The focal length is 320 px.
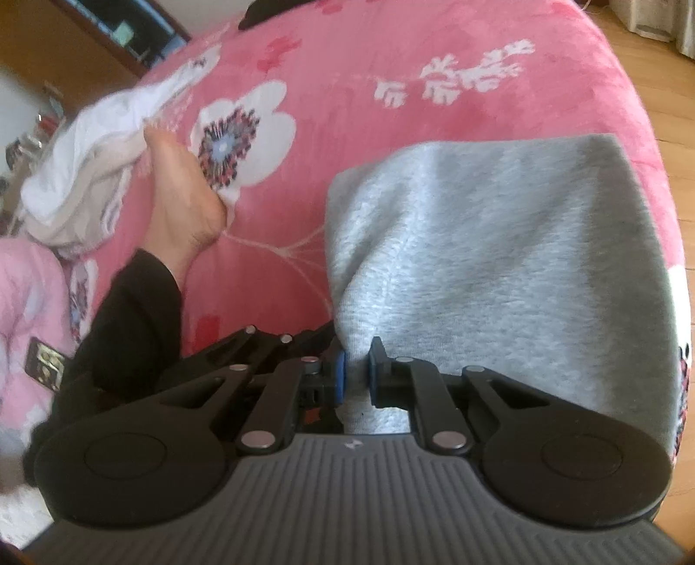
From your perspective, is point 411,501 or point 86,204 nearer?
point 411,501

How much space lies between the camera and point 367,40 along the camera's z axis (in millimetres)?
339

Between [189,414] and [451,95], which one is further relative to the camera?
[451,95]

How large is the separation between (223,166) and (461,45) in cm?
31.0

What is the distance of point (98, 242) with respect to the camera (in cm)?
45.0

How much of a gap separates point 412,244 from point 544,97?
7.72 inches

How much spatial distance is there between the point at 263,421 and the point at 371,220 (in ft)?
0.40

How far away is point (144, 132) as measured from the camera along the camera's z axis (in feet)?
1.23

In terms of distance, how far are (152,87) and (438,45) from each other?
66.1 centimetres

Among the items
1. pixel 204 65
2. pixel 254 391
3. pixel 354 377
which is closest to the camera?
pixel 254 391

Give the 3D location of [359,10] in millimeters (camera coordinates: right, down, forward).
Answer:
(9, -422, 384)

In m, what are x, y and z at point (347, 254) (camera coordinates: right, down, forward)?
(-0.003, -0.011, 0.160)

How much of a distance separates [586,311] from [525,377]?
4.6cm

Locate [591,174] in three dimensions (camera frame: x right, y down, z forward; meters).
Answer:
(0.137, -0.059, 0.143)

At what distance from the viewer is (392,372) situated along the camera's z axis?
0.10 meters

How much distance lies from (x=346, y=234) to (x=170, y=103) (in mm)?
657

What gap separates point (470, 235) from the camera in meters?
0.16

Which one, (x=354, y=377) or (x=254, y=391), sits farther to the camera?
(x=354, y=377)

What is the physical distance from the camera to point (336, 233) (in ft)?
0.55

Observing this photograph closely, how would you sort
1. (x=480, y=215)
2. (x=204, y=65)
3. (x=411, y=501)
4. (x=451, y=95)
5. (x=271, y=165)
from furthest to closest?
(x=204, y=65)
(x=271, y=165)
(x=451, y=95)
(x=480, y=215)
(x=411, y=501)

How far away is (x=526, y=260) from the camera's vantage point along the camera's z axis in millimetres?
147

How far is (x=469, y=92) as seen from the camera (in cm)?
24.5

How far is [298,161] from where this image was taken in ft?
0.99
